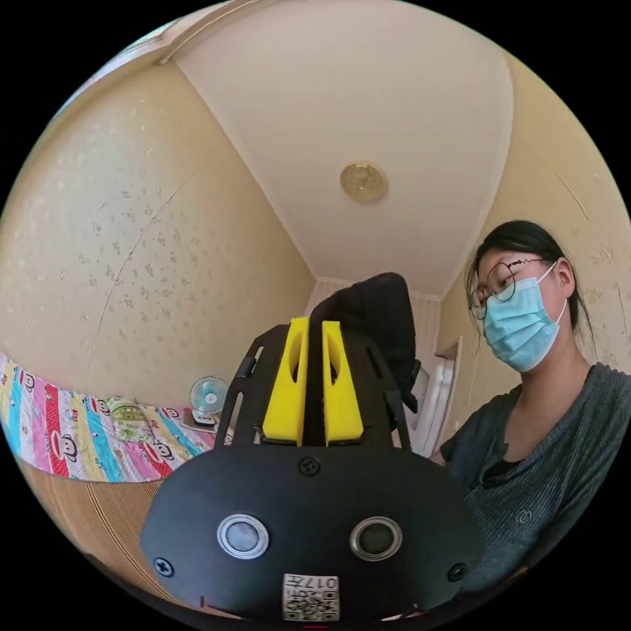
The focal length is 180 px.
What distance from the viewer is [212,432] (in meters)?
1.231
